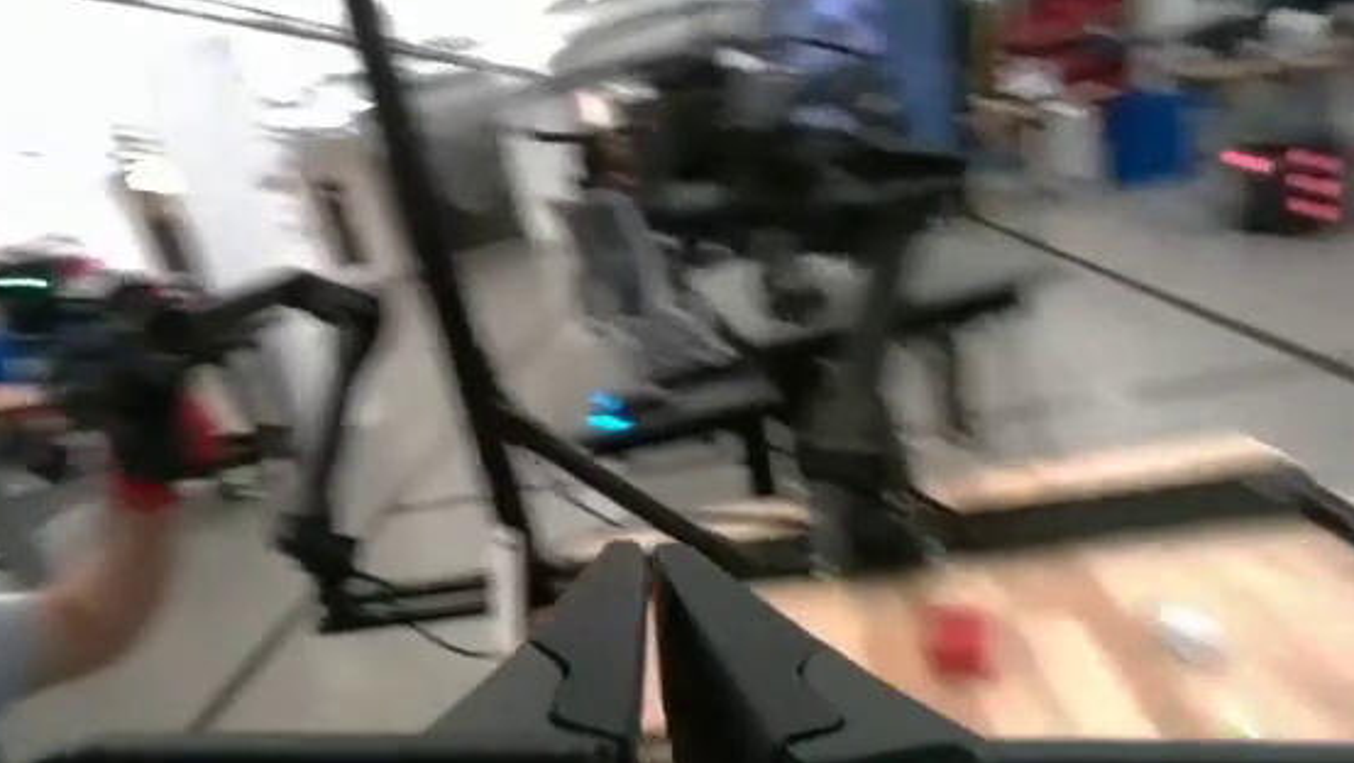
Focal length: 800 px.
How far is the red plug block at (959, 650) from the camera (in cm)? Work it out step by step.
Actual size ≈ 5.7 cm
Opposite edges: (959, 607), (959, 676)
Apparent size = 676 − 607 = 69 px
Depth = focal length × actual size / apparent size = 800 × 5.7 / 69 = 66.1 cm
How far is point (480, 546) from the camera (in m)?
3.061
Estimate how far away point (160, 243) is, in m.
4.321
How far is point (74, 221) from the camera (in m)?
4.037
